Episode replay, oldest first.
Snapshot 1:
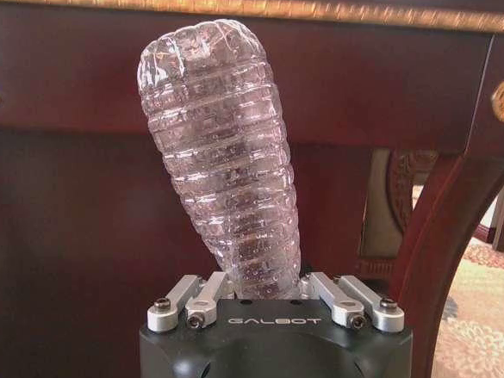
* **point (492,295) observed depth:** 134.0 centimeters
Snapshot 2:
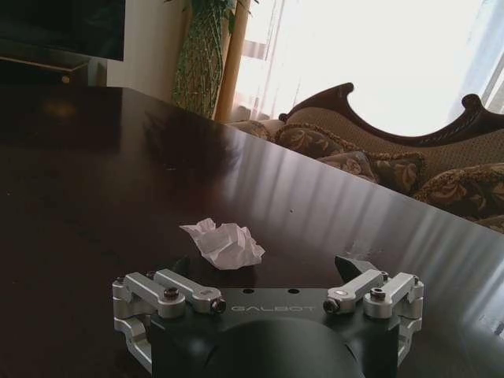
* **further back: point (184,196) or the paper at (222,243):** point (184,196)
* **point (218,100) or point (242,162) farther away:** point (218,100)
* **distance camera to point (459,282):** 27.2 centimeters
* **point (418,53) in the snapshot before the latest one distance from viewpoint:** 31.1 centimeters
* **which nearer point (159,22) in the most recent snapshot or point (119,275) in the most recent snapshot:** point (119,275) in the most recent snapshot
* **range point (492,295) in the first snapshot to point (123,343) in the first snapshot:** 137.7 centimeters
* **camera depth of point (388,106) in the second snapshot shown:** 206.5 centimeters
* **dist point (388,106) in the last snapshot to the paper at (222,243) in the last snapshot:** 217.4 centimeters
